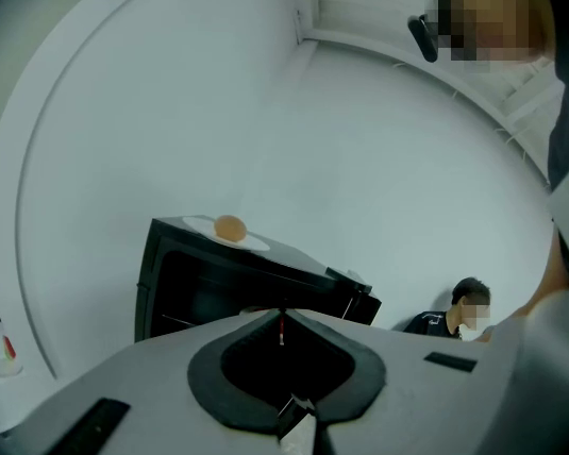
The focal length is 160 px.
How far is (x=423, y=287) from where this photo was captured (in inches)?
31.21

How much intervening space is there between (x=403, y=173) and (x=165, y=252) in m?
1.163

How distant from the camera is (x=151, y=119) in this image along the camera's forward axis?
38.2 centimetres

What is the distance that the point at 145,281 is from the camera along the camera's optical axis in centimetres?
19.2

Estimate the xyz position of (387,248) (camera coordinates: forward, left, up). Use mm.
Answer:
(839, -598, -119)

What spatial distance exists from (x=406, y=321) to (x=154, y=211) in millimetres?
1466

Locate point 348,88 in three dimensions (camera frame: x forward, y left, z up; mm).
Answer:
(888, -453, 981)

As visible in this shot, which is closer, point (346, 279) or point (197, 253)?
point (197, 253)

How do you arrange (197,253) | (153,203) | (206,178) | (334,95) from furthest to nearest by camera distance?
(334,95) > (206,178) > (153,203) > (197,253)

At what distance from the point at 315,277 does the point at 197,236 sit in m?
0.198

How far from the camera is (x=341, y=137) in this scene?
0.888 metres

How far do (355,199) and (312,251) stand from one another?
15.34 inches

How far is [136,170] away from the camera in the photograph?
41.1 cm

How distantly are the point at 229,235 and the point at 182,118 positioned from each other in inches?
23.04

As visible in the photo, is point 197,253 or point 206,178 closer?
point 197,253

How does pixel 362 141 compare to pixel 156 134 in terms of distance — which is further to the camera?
pixel 362 141

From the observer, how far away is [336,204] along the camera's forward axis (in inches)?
34.83

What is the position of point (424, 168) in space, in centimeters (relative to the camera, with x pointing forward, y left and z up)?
(81.2, -90.2, 38.2)

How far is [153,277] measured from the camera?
19.5 cm

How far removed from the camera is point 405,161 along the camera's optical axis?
2.731 ft

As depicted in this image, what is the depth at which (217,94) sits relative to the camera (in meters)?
0.578

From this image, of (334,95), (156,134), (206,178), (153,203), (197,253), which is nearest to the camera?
(197,253)

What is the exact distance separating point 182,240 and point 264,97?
1151 millimetres
